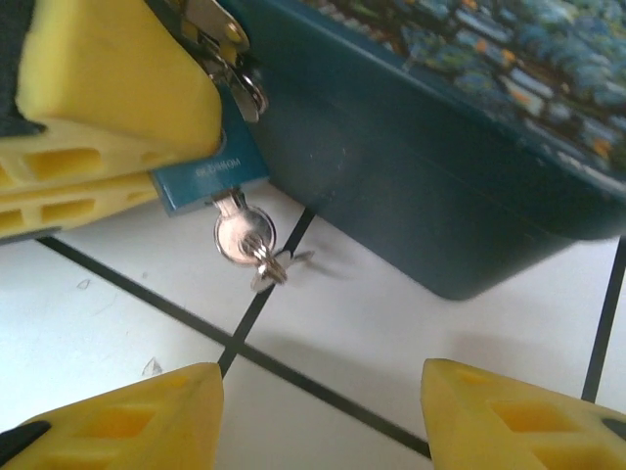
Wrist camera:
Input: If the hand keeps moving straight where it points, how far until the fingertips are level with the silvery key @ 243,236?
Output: 0.6 centimetres forward.
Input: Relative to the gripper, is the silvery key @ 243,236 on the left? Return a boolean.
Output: True
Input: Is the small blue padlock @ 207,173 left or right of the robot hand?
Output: Confirmed: left.
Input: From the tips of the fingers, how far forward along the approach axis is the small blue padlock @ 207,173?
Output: 0.8 centimetres or so.
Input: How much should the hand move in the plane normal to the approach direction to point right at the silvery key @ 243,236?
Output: Move 1.7 centimetres left and 3.6 centimetres up.
